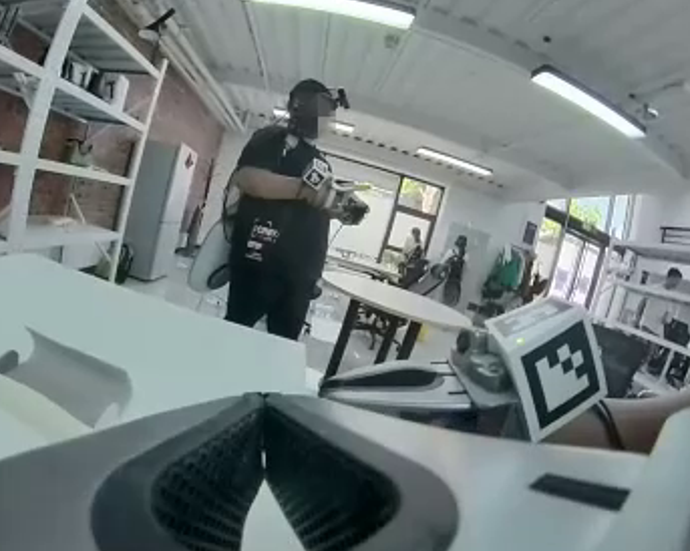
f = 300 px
Question: Need depth of the surface at column 465, row 41 from the camera. Measure in m.
Answer: About 1.93 meters.

Question: Tell me if the surface at column 27, row 383 is nearer to the camera than 0.1 meters.
Answer: No.

Question: Compute the depth of the surface at column 403, row 59 in camera coordinates. Measure in m.
Answer: About 2.65 meters.

